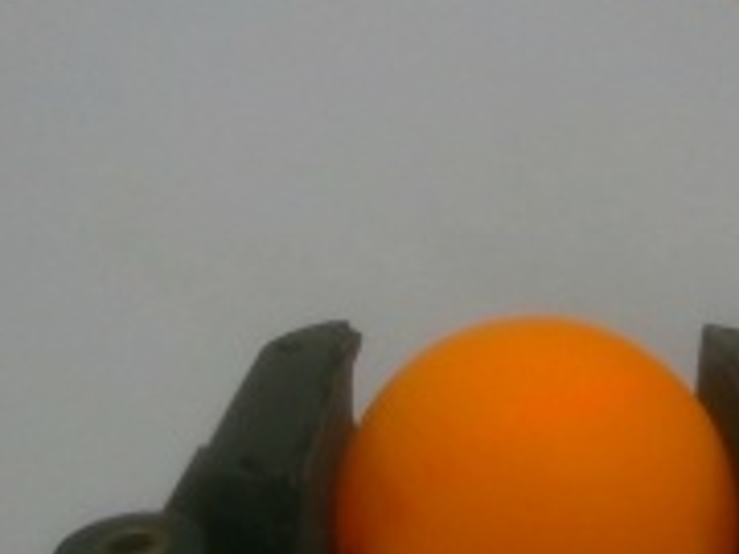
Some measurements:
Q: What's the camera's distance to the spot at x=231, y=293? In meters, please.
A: The camera is 0.208 m from the spot at x=231, y=293.
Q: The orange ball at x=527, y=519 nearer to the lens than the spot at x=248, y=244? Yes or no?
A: yes
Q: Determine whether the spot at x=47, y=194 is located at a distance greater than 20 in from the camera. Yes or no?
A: no
